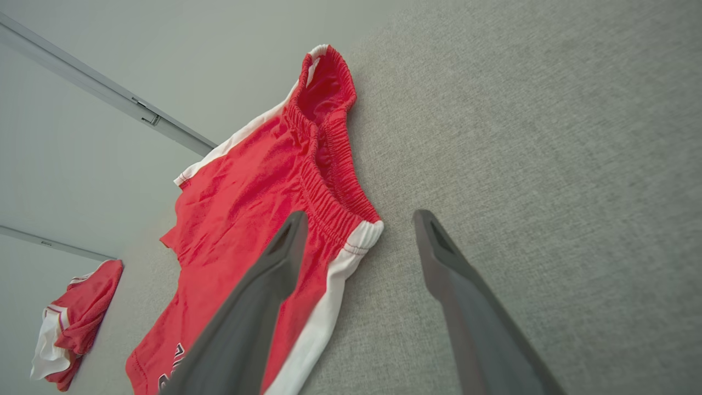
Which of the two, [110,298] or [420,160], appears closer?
[420,160]

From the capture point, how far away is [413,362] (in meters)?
0.120

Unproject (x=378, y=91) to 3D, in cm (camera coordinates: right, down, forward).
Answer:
(2.3, -8.6, 22.2)

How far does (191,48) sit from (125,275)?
1.543ft

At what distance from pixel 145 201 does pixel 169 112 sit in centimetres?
42.2

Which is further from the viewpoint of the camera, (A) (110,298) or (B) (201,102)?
(B) (201,102)

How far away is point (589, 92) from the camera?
0.123 m

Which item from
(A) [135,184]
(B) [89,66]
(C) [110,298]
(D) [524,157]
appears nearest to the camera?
(D) [524,157]

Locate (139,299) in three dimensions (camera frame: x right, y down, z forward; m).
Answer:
(-0.273, 0.134, 0.340)

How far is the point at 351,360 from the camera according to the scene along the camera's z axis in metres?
0.137

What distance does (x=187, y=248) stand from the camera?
26.9 cm

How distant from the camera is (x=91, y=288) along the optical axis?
1.559ft

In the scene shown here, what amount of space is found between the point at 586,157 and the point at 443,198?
6.2 centimetres

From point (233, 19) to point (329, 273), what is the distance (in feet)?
1.978

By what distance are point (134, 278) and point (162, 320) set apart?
0.657 feet

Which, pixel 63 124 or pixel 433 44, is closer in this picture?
pixel 433 44

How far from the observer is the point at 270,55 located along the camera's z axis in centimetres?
59.5

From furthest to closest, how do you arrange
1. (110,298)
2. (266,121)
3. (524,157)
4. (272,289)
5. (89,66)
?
1. (89,66)
2. (110,298)
3. (266,121)
4. (524,157)
5. (272,289)

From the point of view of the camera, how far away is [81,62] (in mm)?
561

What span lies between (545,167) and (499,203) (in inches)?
0.98

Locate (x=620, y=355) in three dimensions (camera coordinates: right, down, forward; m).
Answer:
(0.088, 0.052, 0.083)

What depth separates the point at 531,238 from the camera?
0.112 metres

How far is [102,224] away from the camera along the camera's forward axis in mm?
1003
